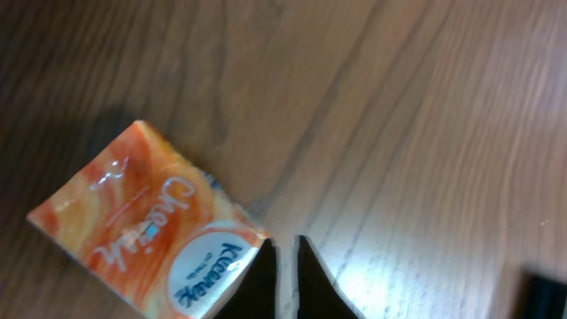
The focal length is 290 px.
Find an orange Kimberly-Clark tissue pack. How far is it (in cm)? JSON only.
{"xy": [143, 217], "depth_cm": 10.6}
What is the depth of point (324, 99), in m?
0.158
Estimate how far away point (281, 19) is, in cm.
15.7
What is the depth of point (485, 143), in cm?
17.9
